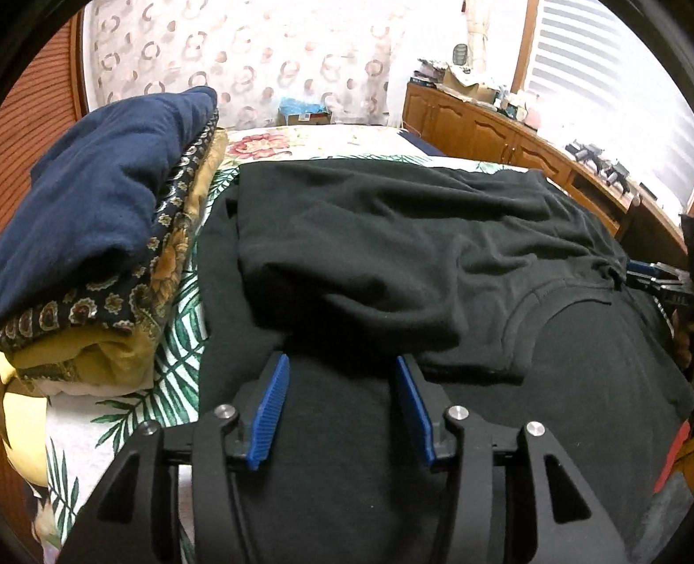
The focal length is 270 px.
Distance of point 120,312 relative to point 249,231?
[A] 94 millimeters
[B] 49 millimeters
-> A
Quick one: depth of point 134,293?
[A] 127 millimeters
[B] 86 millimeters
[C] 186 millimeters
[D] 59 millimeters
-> B
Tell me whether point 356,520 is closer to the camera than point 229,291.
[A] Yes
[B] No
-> A
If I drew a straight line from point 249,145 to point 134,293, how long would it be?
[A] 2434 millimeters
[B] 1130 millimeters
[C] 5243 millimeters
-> B
